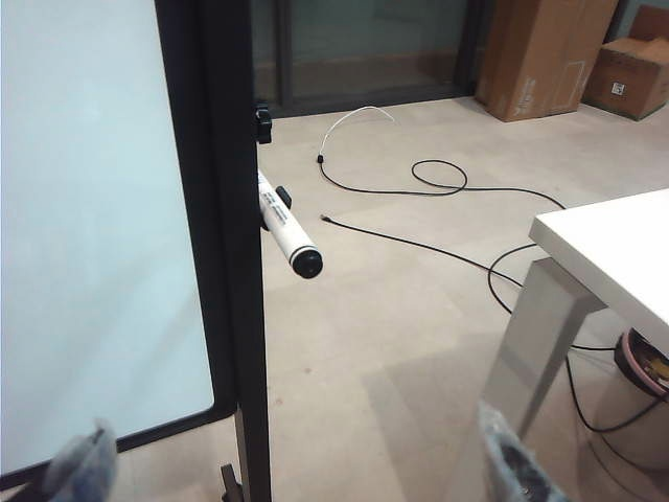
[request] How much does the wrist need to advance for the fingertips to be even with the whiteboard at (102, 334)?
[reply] roughly 14.3 centimeters
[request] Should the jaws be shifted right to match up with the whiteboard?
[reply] nope
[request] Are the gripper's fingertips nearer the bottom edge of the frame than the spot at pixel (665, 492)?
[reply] nope
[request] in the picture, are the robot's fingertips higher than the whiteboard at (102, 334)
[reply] nope
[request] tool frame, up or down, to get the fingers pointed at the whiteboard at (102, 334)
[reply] down
